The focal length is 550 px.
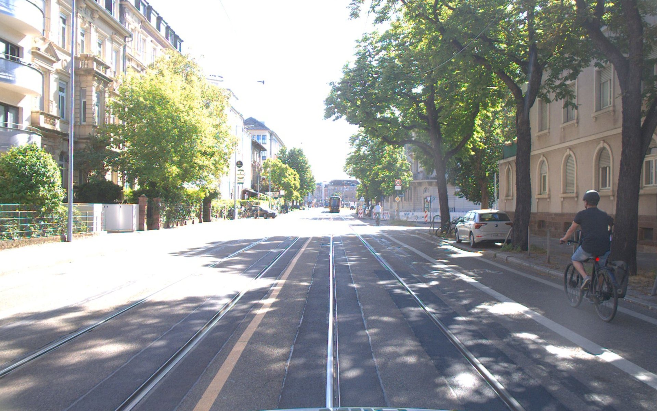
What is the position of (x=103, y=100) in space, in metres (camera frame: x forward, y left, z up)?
(35.35, 14.72, 6.22)

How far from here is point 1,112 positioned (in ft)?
85.7

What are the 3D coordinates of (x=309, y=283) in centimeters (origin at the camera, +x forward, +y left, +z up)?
(1078, 48, -152)

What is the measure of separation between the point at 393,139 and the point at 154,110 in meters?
14.0

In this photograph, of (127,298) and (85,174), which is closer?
(127,298)

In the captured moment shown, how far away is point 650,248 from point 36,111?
2855 centimetres

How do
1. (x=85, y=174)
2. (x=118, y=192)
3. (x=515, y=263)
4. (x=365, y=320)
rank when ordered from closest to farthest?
(x=365, y=320) < (x=515, y=263) < (x=118, y=192) < (x=85, y=174)

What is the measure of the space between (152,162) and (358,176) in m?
49.4

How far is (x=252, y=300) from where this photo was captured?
890cm

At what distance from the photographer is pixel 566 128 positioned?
81.3 ft

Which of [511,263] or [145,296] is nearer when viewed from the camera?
[145,296]

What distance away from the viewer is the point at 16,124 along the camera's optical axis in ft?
89.7

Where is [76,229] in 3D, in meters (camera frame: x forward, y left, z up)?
(21.47, 9.98, -1.00)

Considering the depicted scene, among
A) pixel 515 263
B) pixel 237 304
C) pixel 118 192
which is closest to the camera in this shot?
pixel 237 304

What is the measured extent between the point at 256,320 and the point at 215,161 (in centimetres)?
3097

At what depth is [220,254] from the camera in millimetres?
17025

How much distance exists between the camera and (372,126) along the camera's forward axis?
3094 centimetres

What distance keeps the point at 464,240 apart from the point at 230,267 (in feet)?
49.3

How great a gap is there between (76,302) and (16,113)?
22.9 metres

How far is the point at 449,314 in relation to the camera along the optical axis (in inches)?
317

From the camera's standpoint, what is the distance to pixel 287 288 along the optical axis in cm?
1017

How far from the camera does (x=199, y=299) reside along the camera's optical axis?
8929mm

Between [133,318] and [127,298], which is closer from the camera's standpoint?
[133,318]
